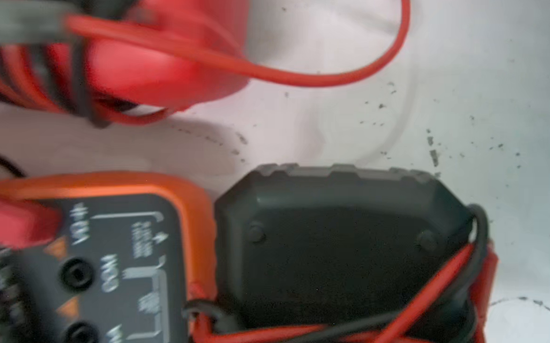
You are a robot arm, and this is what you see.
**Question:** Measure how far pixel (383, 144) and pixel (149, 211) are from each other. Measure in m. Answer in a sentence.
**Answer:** I'd say 0.089 m.

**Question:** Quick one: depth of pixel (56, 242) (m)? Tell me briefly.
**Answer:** Depth: 0.112 m.

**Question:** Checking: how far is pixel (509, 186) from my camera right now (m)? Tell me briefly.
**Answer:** Around 0.117 m.

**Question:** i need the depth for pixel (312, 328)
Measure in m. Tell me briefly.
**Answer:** Estimated at 0.067 m.

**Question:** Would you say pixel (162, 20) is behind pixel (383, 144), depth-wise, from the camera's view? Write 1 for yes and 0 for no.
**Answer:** 0

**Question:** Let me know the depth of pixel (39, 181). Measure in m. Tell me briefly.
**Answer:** 0.117 m.

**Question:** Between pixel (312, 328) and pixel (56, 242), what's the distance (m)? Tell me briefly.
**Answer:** Around 0.087 m.

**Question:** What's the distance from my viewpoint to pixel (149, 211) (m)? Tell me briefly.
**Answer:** Somewhere near 0.111 m.

